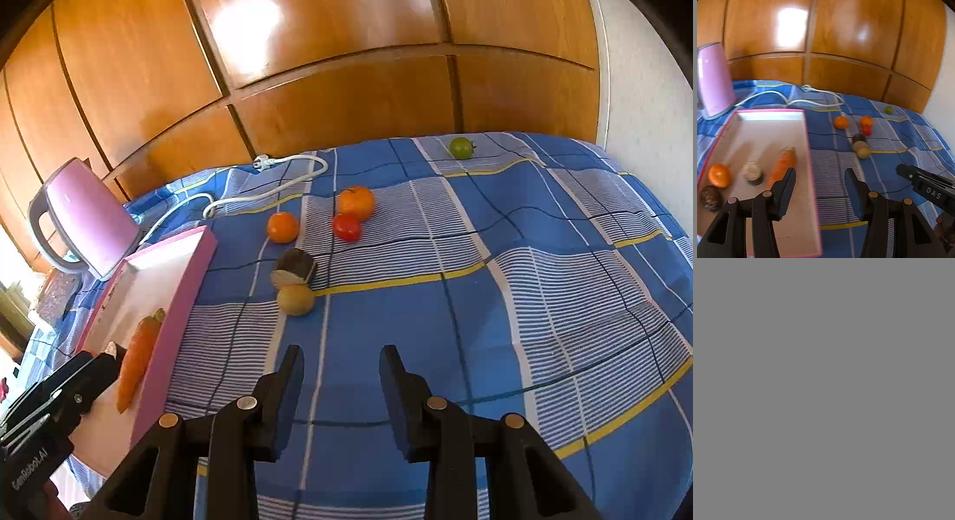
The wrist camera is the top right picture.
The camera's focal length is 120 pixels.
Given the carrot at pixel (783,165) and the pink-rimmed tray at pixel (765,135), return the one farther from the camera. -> the pink-rimmed tray
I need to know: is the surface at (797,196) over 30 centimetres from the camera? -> no
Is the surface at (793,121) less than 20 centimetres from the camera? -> no
